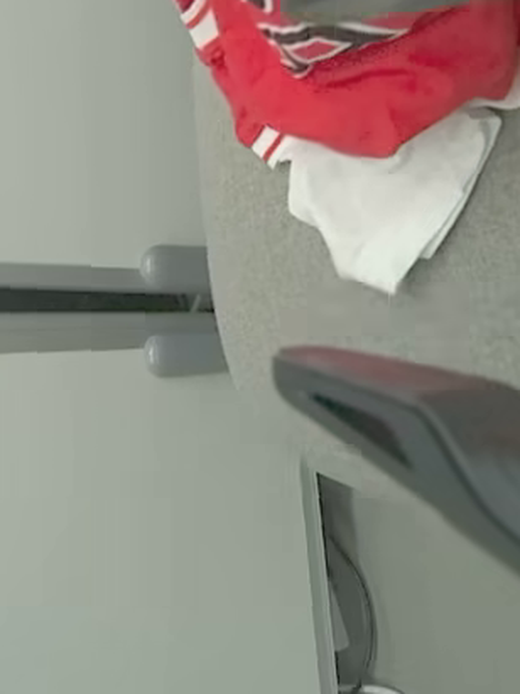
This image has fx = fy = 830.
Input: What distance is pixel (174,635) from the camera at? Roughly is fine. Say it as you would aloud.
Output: Seven hundred twenty-two millimetres.
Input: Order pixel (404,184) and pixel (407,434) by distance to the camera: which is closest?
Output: Pixel (407,434).
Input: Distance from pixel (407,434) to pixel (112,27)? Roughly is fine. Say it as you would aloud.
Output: Seven hundred twenty millimetres.
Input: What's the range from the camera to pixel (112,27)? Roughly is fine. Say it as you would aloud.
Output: Seven hundred twenty-four millimetres.
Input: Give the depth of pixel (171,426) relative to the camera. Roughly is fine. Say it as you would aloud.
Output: Seven hundred thirty-seven millimetres.
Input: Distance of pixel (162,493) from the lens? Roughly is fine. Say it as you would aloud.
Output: Seven hundred twenty-seven millimetres.
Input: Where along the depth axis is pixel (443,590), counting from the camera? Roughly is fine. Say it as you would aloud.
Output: Seven hundred eighty-eight millimetres.
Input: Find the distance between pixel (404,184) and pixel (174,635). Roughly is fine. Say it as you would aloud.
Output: Five hundred twenty-five millimetres.
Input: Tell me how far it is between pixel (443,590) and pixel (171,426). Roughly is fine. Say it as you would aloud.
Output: Two hundred eighty-six millimetres.
